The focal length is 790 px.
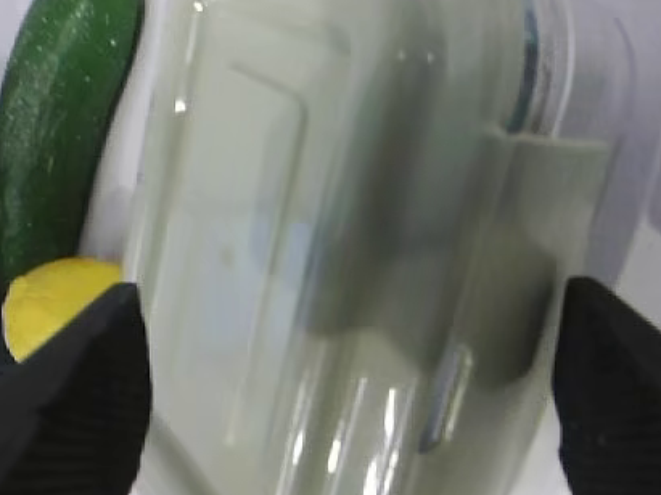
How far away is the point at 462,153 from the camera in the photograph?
0.103 meters

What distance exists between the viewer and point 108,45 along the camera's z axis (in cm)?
29.7

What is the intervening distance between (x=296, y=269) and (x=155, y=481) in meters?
0.069

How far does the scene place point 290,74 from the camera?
0.415ft

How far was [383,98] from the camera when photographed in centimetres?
10.9

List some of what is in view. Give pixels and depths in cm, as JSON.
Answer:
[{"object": "lunch box", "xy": [351, 135], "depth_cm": 11.4}, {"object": "cucumber", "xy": [63, 111], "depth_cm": 30.9}]

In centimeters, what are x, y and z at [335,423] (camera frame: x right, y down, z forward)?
(0.1, 2.7, 12.4)

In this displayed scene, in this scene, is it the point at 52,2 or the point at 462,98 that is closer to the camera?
the point at 462,98

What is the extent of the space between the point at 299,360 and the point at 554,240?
0.044m

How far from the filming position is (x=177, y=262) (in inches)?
6.39

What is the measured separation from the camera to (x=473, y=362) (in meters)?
0.116

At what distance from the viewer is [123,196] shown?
1.073ft

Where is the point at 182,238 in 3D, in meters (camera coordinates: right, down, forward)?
(-0.030, -0.002, 0.160)

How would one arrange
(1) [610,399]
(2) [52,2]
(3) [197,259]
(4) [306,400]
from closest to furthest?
(1) [610,399]
(4) [306,400]
(3) [197,259]
(2) [52,2]

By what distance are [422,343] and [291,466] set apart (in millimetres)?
35

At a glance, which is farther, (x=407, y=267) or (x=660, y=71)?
(x=660, y=71)

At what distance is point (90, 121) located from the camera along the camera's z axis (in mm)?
318
